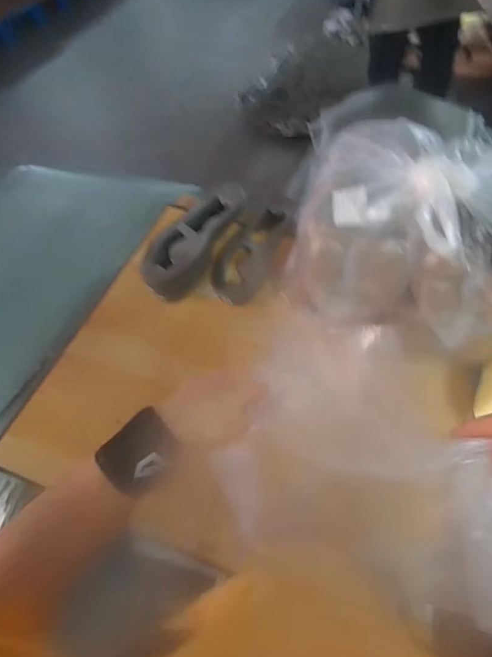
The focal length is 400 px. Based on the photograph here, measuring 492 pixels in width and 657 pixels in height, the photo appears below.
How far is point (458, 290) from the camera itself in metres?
0.548

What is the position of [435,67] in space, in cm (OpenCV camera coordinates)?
(94.2, -129.9, 179.2)

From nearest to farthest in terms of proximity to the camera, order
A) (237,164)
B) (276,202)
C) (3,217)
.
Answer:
(276,202)
(3,217)
(237,164)

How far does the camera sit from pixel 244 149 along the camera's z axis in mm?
2211

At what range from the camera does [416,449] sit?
0.570 meters

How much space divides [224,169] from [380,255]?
1.942 m

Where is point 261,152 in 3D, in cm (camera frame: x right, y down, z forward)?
(8.8, -100.4, 217.0)

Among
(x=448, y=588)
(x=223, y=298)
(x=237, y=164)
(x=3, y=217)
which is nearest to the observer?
(x=448, y=588)

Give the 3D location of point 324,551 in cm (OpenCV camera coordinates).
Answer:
(10.2, 27.8, 55.0)

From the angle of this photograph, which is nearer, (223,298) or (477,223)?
(477,223)

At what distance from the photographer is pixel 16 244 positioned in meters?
1.311

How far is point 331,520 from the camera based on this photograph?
560 millimetres

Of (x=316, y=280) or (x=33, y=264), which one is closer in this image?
(x=316, y=280)

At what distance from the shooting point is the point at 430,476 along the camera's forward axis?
56.3cm

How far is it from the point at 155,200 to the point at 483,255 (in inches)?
49.71

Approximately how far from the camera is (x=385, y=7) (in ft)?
4.749

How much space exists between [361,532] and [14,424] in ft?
1.891

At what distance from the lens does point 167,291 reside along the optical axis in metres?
0.800

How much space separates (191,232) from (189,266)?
76 mm

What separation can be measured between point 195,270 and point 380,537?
1.788ft

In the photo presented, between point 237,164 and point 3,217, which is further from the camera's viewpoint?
point 237,164

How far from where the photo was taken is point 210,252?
838 mm

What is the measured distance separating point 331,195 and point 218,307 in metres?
0.324
